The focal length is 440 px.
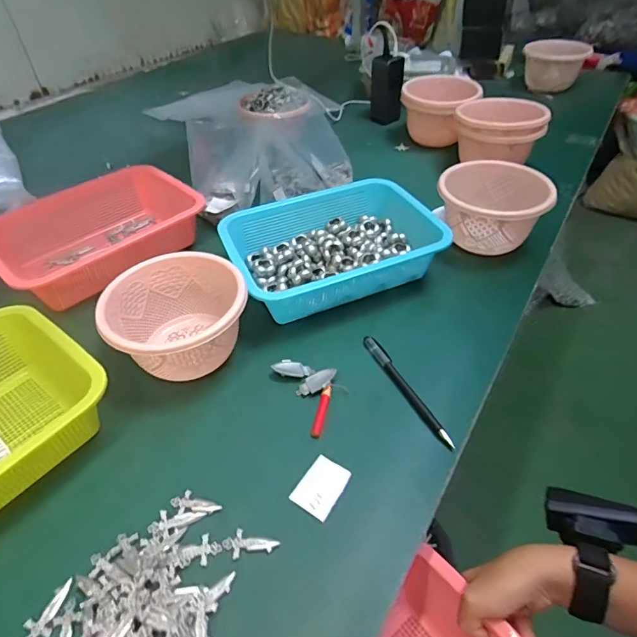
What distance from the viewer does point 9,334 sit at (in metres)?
0.47

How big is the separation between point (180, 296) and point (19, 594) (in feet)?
1.02

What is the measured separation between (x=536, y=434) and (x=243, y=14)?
221.6 centimetres

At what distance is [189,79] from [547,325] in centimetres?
134.8

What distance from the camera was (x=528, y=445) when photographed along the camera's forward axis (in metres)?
1.33

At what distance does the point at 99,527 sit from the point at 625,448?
1.33 metres

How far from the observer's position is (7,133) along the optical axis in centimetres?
100.4

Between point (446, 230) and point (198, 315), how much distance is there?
1.052ft

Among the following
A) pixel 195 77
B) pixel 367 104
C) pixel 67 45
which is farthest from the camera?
pixel 67 45

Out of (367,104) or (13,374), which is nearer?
(13,374)

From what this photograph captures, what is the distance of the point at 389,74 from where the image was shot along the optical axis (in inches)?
34.21

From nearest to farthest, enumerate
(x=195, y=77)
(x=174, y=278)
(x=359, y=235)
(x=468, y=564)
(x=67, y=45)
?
(x=174, y=278)
(x=359, y=235)
(x=468, y=564)
(x=195, y=77)
(x=67, y=45)

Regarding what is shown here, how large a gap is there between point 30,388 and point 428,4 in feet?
7.55

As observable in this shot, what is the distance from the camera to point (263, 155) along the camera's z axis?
68.9 centimetres

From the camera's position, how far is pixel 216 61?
1.16 m

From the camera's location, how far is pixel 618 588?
337 mm

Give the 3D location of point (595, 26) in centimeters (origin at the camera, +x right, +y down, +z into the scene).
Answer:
(105.6, -111.4, 164.8)

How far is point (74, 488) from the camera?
432 millimetres

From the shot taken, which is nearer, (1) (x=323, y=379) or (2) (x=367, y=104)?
(1) (x=323, y=379)

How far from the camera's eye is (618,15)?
1597 millimetres

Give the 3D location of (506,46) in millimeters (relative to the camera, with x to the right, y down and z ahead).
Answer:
(473, -687, 1093)

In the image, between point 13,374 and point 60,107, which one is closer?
point 13,374

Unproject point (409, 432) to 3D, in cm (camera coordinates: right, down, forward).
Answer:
(9.9, 12.4, 48.8)
